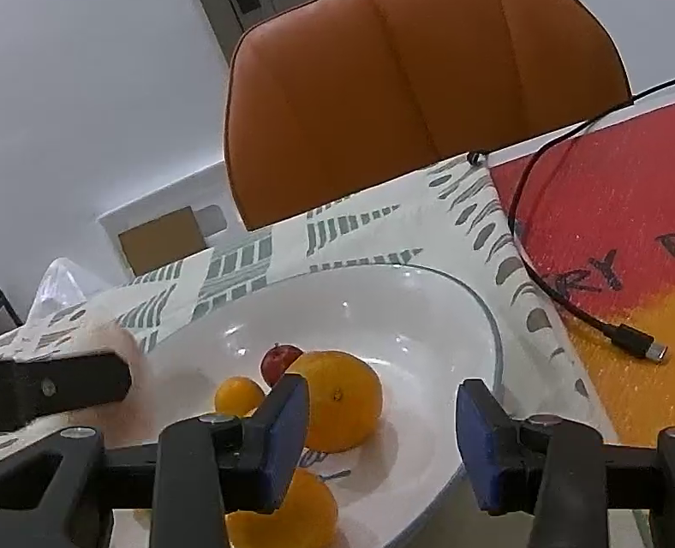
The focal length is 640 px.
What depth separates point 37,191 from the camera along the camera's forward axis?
176.8 cm

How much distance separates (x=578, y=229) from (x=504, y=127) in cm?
42.4

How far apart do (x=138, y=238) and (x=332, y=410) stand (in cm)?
164.7

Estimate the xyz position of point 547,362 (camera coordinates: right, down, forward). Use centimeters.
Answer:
(8.3, 3.6, 24.2)

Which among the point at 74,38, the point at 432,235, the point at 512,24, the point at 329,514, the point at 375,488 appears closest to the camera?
the point at 329,514

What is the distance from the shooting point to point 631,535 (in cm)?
15.5

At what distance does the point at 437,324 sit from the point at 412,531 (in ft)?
0.371

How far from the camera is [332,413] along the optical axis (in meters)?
0.247

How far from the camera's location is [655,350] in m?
0.240

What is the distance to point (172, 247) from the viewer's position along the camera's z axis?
179.3cm

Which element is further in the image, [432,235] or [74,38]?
[74,38]

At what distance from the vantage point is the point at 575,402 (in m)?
0.217

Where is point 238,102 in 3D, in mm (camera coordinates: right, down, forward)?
(-116, -197, 716)

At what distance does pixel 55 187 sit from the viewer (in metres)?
1.766

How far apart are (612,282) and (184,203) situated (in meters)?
1.582

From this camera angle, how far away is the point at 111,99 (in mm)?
1662

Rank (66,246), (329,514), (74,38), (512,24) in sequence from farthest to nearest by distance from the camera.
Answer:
(66,246) → (74,38) → (512,24) → (329,514)

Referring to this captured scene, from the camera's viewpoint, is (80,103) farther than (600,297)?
Yes

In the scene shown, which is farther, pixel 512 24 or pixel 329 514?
pixel 512 24

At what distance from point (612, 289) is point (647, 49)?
111.0 centimetres

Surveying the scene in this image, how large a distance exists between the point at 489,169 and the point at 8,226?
1763mm

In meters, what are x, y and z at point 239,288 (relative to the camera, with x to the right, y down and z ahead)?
(-0.068, 0.010, 0.440)

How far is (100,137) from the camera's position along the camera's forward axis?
1.707 m
